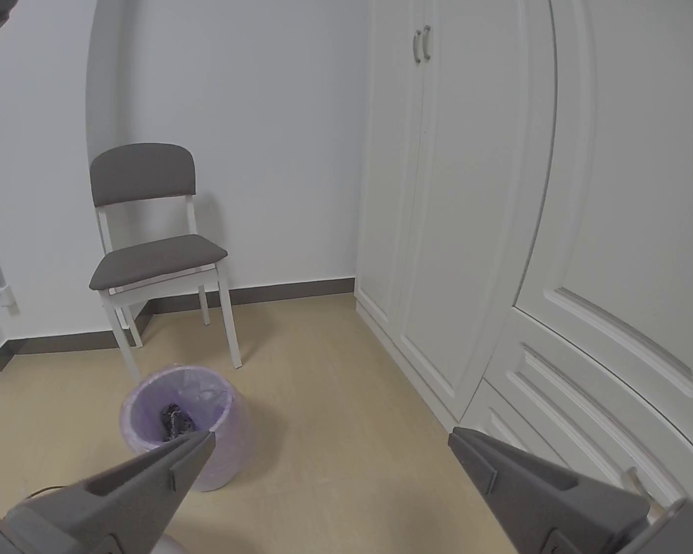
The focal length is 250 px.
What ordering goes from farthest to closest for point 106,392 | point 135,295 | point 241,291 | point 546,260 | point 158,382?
point 241,291 → point 106,392 → point 135,295 → point 158,382 → point 546,260

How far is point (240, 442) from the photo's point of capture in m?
0.42

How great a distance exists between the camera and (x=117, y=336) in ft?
1.73

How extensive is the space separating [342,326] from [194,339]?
670mm

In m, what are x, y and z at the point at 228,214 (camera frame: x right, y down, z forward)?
(-0.545, -0.301, 1.120)

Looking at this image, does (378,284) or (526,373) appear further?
(378,284)

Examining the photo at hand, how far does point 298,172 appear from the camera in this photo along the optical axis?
3.832 feet

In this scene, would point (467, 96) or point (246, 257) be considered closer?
point (467, 96)

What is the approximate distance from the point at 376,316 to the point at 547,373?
2.352ft

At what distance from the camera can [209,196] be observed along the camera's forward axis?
41.70 inches

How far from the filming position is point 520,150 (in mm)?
406

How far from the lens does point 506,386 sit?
1.487 ft

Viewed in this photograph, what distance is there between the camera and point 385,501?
1.501ft

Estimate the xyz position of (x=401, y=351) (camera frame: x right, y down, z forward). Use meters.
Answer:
(0.198, 0.258, 0.867)

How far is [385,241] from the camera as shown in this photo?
0.94m

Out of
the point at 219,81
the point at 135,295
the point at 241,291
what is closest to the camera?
the point at 135,295

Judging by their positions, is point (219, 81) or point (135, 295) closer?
point (135, 295)

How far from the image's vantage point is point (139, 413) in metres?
0.38

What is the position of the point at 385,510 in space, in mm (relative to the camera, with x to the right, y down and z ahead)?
(99, 524, 436)

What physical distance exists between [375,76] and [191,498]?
1440 millimetres

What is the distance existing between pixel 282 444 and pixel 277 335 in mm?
535

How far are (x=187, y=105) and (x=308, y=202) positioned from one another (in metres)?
0.72

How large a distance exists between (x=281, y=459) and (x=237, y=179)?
111.2cm
